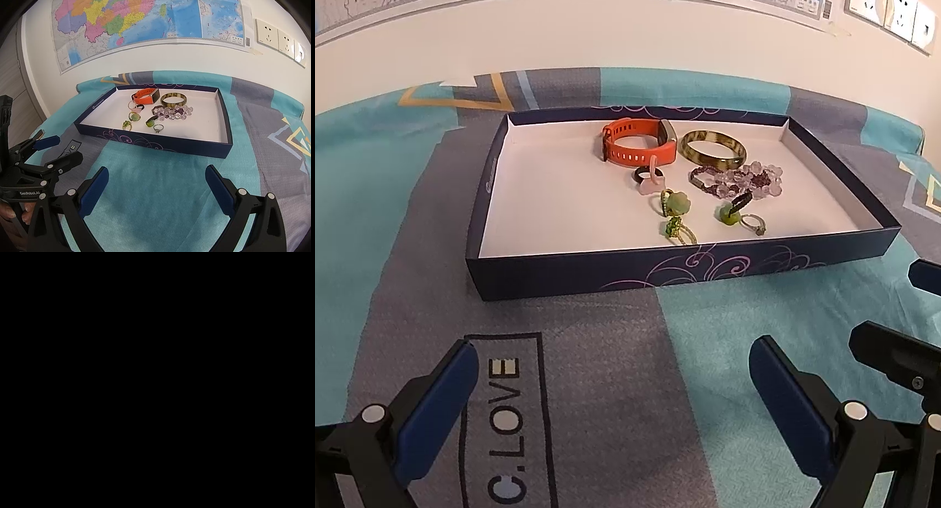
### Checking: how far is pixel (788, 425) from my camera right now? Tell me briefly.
Estimated at 0.079 m.

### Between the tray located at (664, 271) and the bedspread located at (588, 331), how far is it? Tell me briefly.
About 0.050 m.

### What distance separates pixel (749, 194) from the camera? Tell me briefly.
The depth is 0.221 m.

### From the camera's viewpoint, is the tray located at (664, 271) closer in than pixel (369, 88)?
Yes

